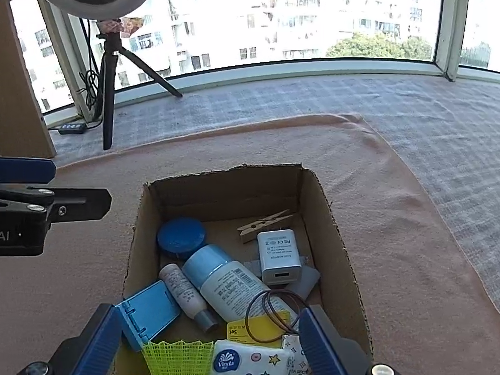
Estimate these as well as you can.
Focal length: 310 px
Q: Judging by the image, how wide do you think the white charger located at (281, 263) is? Round it.
A: 4 centimetres.
Q: how far is the white charger located at (281, 263) from the cardboard box located at (227, 199) in real life
Round it.
A: 10 centimetres.
Q: At what distance from the camera does the cardboard box located at (227, 199) appear? Round it.
A: 33 centimetres.
Q: Along the viewing direction, how far away is the white charger located at (281, 263)? Round it.
A: 26 centimetres.
